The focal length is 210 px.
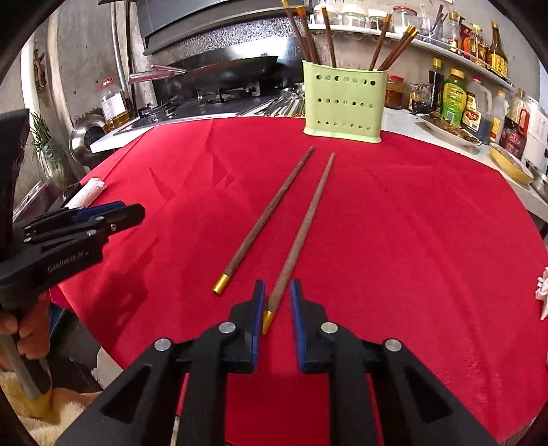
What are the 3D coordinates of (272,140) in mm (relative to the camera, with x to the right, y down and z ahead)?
(-6, -155, 328)

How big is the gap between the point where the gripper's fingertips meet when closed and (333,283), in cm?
4.2

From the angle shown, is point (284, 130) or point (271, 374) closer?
point (271, 374)

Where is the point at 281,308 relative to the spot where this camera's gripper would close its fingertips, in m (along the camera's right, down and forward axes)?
(0.002, 0.013, 0.005)

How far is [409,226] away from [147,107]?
107.3 cm

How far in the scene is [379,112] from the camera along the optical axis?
0.28 m

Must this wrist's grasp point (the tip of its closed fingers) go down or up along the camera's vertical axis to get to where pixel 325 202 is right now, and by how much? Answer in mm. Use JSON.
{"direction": "up", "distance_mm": 69}

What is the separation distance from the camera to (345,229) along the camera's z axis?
18.0 cm

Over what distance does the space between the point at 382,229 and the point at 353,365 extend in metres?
0.15

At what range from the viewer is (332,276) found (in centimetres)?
14.9

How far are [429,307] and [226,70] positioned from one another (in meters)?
0.69

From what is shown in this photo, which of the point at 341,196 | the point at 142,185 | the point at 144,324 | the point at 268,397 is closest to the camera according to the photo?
the point at 268,397

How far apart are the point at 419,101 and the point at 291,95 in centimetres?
47.1

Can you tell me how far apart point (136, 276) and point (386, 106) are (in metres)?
0.83

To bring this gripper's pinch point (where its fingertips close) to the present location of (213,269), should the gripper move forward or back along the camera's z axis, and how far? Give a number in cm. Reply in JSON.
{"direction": "forward", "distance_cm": 3.0}

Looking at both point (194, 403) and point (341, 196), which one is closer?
point (194, 403)

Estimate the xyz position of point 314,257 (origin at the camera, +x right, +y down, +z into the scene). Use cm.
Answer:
(2.9, 1.8, 16.1)

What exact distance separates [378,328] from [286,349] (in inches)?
2.43

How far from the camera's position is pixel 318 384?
0.322ft

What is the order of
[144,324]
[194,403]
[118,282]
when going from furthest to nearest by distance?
[118,282] → [144,324] → [194,403]

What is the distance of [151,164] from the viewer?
1.055 feet

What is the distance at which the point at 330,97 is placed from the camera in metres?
0.28

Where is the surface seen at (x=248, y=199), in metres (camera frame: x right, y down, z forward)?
(-0.029, -0.037, 0.218)

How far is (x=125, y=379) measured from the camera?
4.3 cm

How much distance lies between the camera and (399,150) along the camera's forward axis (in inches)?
11.72

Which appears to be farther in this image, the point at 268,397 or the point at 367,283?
the point at 367,283

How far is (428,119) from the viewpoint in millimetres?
405
